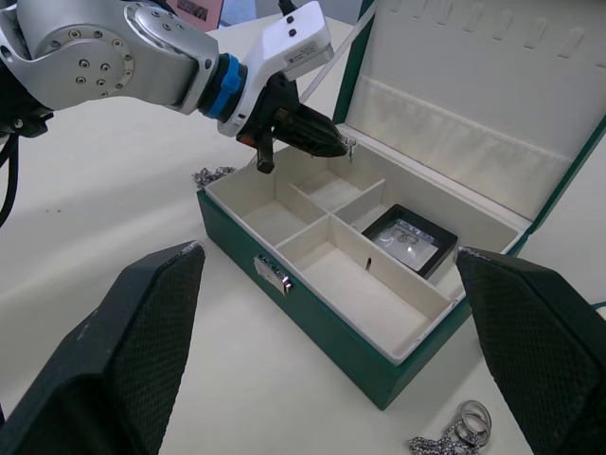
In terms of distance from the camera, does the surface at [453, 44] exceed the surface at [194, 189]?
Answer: No
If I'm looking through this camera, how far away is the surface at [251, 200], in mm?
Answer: From where the picture was taken, the surface at [251, 200] is about 369 millimeters away.
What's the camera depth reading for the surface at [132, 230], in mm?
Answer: By my estimate, the surface at [132, 230] is 369 millimeters from the camera.
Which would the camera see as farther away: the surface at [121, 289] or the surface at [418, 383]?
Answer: Out of the surface at [121, 289] and the surface at [418, 383], the one further from the camera is the surface at [418, 383].
